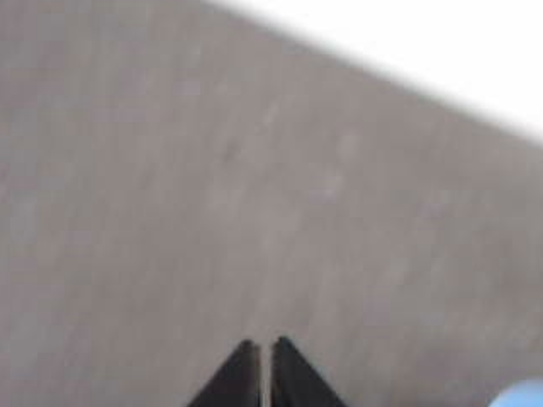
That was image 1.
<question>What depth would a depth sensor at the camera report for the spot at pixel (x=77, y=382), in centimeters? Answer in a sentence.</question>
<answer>From the lens, the spot at pixel (x=77, y=382) is about 29.4 cm away.</answer>
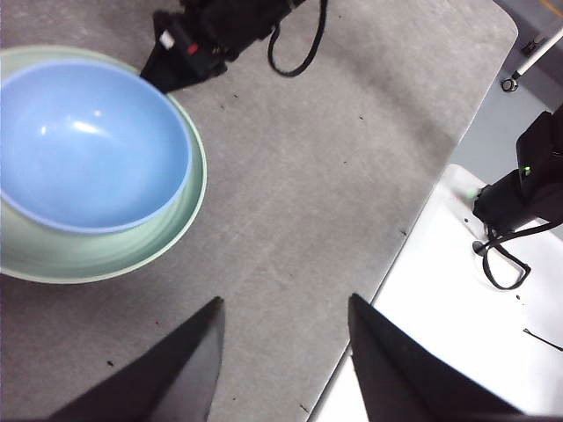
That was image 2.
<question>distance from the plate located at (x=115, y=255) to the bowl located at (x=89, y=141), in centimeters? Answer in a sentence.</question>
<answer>From the plate located at (x=115, y=255) to the bowl located at (x=89, y=141) it is 9.7 cm.</answer>
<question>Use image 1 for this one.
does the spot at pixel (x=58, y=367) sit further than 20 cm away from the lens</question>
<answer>Yes</answer>
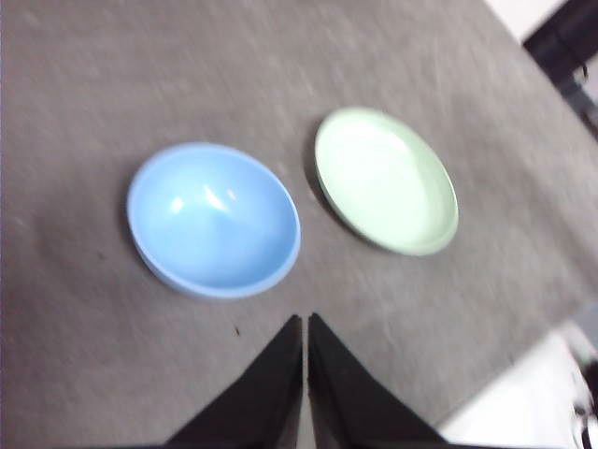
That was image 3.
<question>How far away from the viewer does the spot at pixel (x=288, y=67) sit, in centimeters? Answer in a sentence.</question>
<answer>The distance from the camera to the spot at pixel (x=288, y=67) is 54.2 cm.</answer>
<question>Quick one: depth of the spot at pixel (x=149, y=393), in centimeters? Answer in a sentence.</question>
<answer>The range from the camera to the spot at pixel (x=149, y=393) is 29.8 cm.</answer>
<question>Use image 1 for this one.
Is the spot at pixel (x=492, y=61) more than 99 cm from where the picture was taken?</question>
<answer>No</answer>
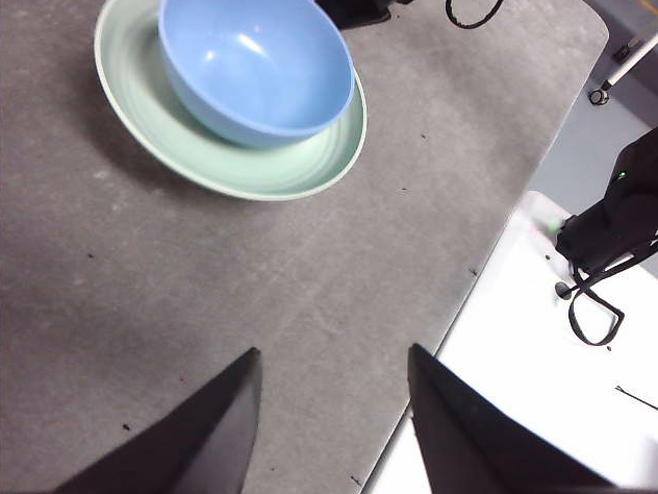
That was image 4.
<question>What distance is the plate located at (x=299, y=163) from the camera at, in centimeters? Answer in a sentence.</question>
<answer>The depth of the plate located at (x=299, y=163) is 42.5 cm.</answer>
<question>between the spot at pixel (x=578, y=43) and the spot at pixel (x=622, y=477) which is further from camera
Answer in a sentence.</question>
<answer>Measured from the camera, the farther of the spot at pixel (x=578, y=43) and the spot at pixel (x=622, y=477) is the spot at pixel (x=578, y=43).</answer>
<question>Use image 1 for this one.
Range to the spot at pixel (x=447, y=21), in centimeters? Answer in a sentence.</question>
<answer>The distance from the camera to the spot at pixel (x=447, y=21) is 71.4 cm.</answer>
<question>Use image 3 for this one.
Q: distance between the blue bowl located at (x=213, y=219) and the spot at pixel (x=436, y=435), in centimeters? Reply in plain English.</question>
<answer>Straight-line distance, the blue bowl located at (x=213, y=219) to the spot at pixel (x=436, y=435): 32.4 cm.</answer>
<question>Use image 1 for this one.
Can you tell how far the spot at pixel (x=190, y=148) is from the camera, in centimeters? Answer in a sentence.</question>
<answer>Seen from the camera, the spot at pixel (x=190, y=148) lies at a depth of 47.5 cm.</answer>
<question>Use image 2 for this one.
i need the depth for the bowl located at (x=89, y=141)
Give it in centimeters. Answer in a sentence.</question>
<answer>The bowl located at (x=89, y=141) has a depth from the camera of 32.1 cm.</answer>
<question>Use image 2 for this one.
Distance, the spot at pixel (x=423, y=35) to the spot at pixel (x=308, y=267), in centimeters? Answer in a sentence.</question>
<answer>The vector from the spot at pixel (x=423, y=35) to the spot at pixel (x=308, y=267) has a length of 47.5 cm.</answer>
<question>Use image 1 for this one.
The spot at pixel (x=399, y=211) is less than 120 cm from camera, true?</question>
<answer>Yes</answer>
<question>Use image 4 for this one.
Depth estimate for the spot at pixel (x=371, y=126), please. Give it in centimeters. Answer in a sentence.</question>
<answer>Seen from the camera, the spot at pixel (x=371, y=126) lies at a depth of 49.1 cm.</answer>
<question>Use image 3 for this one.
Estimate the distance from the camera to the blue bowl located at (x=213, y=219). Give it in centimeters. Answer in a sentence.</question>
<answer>The blue bowl located at (x=213, y=219) has a depth from the camera of 37.4 cm.</answer>
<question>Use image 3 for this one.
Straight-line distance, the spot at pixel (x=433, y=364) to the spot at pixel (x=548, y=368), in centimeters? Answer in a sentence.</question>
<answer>The segment joining the spot at pixel (x=433, y=364) and the spot at pixel (x=548, y=368) has a length of 17.7 cm.</answer>
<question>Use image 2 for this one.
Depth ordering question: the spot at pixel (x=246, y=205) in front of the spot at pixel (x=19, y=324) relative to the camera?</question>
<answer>No</answer>
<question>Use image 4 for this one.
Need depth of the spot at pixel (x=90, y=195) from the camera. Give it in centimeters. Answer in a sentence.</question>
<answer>The camera is separated from the spot at pixel (x=90, y=195) by 35.6 cm.</answer>
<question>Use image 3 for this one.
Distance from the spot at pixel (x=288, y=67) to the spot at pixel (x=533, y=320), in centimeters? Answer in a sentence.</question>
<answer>The 3D distance between the spot at pixel (x=533, y=320) and the spot at pixel (x=288, y=67) comes to 44.2 cm.</answer>
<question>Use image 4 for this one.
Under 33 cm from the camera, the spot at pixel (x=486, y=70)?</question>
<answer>No</answer>
